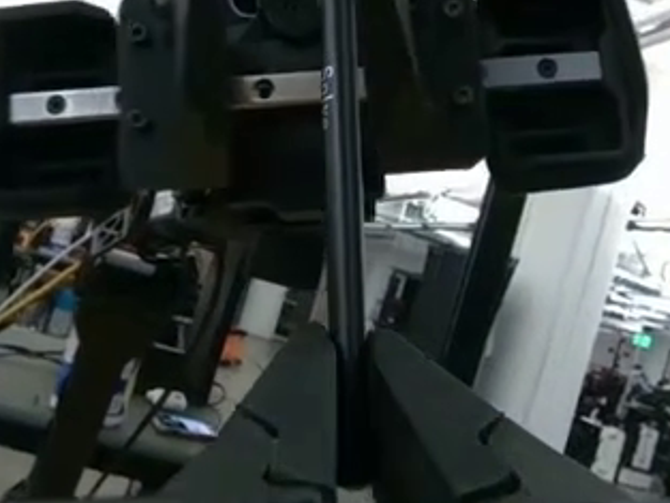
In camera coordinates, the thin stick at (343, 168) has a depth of 4.2 in.
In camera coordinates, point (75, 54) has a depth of 7.9 in.
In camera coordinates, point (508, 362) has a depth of 128.0 in.
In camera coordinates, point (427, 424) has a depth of 3.0 in.
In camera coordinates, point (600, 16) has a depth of 7.9 in.
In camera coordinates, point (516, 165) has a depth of 7.6 in.
